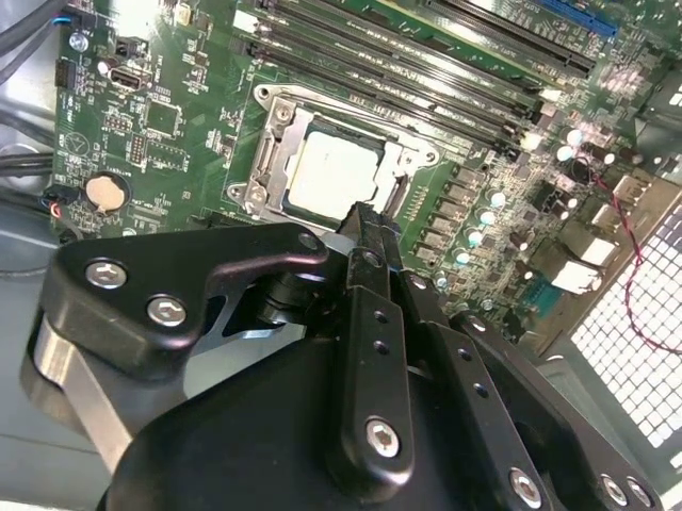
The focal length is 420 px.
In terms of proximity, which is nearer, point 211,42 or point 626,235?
point 211,42

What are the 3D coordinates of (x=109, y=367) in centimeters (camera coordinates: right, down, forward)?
(-3.7, 1.8, 6.7)

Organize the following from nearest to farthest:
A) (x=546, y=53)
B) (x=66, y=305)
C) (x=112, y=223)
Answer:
(x=66, y=305)
(x=546, y=53)
(x=112, y=223)

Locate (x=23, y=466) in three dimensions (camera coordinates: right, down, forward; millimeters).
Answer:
(-106, 72, 141)

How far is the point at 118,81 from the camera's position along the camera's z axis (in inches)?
7.64

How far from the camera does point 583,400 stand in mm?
220

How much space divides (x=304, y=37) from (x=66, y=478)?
201 mm

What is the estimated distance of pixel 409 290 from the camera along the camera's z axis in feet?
0.389

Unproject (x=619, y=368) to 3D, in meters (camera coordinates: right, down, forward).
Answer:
(0.144, 0.059, 0.214)

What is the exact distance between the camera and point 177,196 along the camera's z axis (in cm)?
23.6

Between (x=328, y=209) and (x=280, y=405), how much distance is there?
174mm

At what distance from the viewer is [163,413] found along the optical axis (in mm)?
61

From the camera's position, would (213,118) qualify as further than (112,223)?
No

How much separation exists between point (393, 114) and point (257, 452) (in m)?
0.191

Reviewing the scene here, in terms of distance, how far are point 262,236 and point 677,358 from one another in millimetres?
199

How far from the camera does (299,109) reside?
8.26 inches

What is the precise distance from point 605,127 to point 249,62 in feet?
0.624

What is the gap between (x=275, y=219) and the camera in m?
0.243

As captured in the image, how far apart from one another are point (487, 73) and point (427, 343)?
0.163 meters

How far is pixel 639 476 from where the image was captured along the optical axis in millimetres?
84

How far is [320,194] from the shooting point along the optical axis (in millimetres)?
230

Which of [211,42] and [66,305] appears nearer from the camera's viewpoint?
[66,305]

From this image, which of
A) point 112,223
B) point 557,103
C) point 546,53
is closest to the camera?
point 546,53
